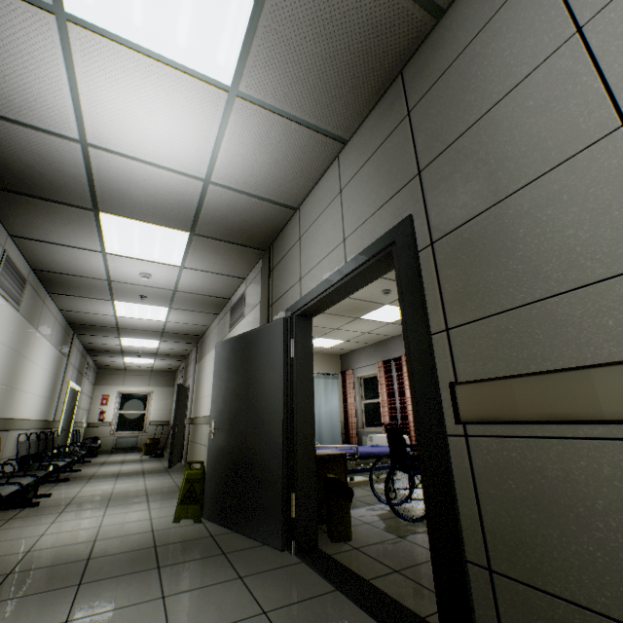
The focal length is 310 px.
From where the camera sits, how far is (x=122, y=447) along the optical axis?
1245 cm

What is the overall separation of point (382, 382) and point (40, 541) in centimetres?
761

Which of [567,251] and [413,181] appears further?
[413,181]

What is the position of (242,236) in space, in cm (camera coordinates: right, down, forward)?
(-88, -97, 399)

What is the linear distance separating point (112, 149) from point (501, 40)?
9.47ft

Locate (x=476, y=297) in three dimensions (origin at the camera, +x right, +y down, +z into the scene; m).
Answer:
(0.76, -0.06, 1.43)

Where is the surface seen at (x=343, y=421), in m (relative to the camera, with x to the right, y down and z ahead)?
(1.09, 3.80, 10.72)

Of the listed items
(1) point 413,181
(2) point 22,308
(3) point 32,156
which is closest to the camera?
(1) point 413,181

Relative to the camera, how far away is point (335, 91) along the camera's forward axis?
2.26m

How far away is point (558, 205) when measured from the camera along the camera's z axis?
1.18 meters

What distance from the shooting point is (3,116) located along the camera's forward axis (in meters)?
2.39

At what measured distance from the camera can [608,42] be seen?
43.5 inches

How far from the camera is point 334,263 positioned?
2637mm

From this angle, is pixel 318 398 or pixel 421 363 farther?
pixel 318 398

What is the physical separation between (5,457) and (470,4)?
744cm

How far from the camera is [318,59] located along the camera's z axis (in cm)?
206

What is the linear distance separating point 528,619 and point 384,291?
491 cm

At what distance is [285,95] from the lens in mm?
2281

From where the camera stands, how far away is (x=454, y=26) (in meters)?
1.78

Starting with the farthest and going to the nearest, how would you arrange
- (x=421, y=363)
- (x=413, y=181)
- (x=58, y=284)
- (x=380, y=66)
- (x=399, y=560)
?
(x=58, y=284)
(x=399, y=560)
(x=380, y=66)
(x=413, y=181)
(x=421, y=363)

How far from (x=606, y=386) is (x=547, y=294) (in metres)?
0.37

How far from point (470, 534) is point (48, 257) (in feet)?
18.3

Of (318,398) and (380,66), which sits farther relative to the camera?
(318,398)
